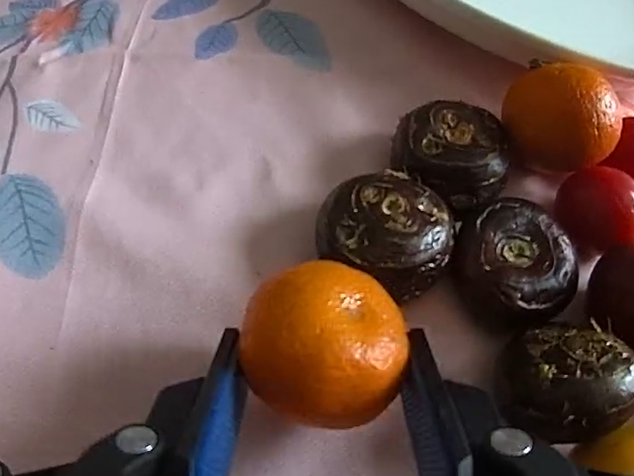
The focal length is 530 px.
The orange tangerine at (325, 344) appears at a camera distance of 3.9 inches.
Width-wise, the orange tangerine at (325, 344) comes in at 1.4 inches.
